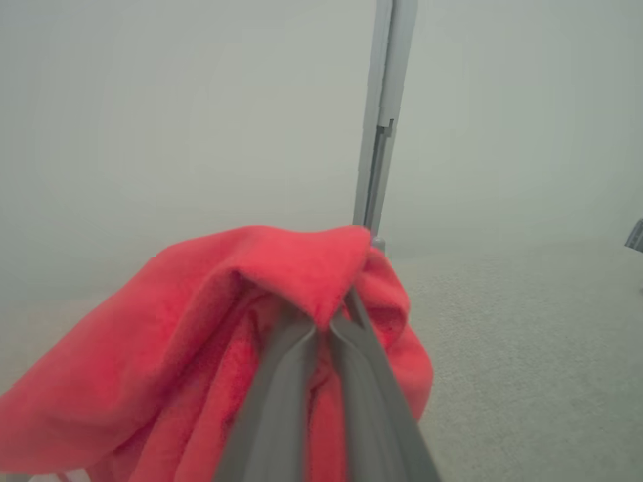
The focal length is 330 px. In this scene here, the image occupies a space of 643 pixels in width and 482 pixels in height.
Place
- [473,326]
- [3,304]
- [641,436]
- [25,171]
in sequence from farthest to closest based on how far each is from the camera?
1. [3,304]
2. [25,171]
3. [473,326]
4. [641,436]

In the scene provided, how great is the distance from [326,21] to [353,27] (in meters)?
0.05

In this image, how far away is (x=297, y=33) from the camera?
52.2 centimetres

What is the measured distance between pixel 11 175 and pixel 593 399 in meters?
0.76

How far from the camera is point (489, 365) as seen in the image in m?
0.28

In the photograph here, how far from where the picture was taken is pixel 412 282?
39.5 centimetres

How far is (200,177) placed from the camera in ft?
1.90

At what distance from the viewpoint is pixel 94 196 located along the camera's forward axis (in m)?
0.54

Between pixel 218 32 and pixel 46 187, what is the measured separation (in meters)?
0.35

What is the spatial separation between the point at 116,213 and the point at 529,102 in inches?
33.27

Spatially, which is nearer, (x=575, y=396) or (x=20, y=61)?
(x=575, y=396)

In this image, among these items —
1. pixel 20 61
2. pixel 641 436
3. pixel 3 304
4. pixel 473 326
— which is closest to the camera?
pixel 641 436

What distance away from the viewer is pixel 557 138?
30.35 inches

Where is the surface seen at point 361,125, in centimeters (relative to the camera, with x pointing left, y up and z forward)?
(-7.5, 21.5, 62.3)

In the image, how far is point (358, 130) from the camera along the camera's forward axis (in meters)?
0.63

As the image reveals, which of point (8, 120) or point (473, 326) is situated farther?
point (8, 120)

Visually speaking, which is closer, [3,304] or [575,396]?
[575,396]

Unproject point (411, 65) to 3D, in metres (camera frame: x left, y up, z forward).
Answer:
(-0.163, 0.317, 0.600)

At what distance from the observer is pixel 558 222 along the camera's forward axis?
3.040 feet

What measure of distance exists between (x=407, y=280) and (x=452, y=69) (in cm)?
45.5

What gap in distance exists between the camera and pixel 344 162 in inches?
25.47

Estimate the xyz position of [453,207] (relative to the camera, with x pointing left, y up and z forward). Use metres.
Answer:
(-0.315, 0.079, 0.785)

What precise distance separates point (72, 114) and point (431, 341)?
1.862 ft
